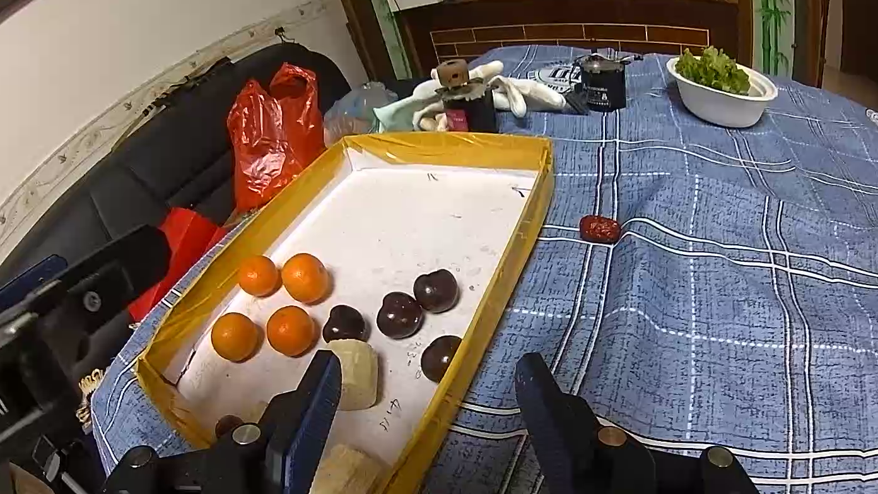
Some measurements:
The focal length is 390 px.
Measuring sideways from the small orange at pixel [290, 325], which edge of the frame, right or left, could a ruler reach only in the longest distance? Right.
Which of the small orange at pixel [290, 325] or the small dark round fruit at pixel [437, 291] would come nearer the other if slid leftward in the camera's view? The small dark round fruit.
